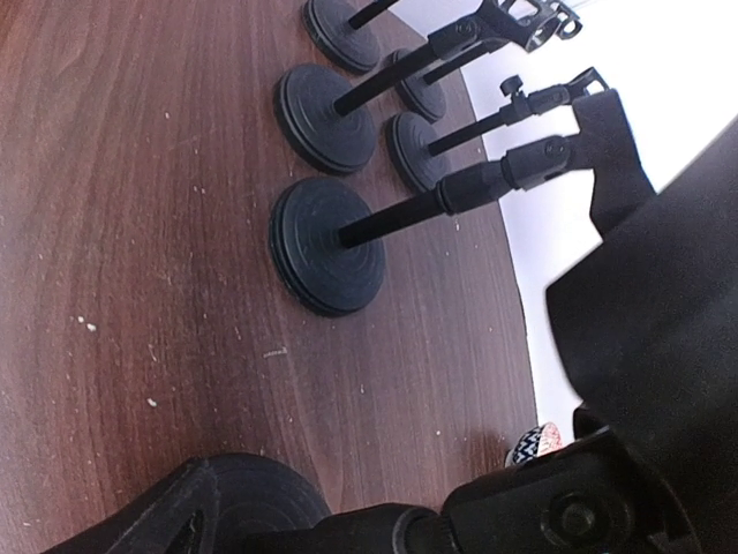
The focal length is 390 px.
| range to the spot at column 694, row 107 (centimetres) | 43.6 |
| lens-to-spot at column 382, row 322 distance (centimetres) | 33.1 |
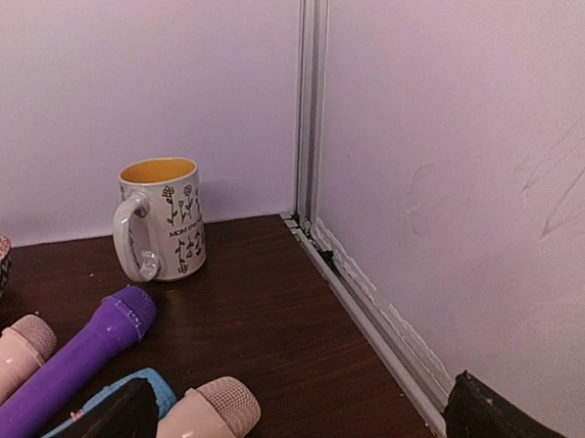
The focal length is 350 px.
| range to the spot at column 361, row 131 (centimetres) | 39.8 |
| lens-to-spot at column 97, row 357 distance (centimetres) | 23.1 |
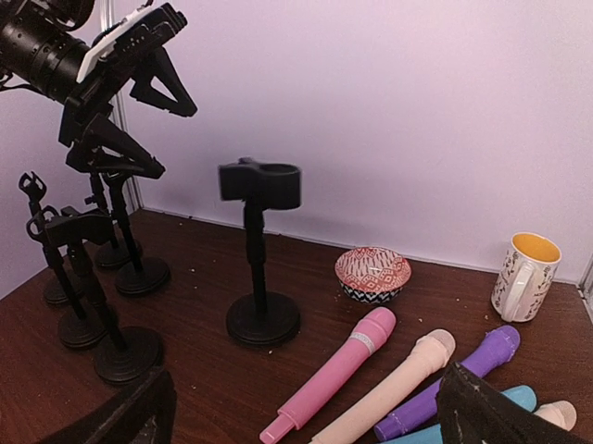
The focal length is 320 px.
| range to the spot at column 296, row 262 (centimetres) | 58.8 |
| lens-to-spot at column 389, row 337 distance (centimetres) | 41.0 |
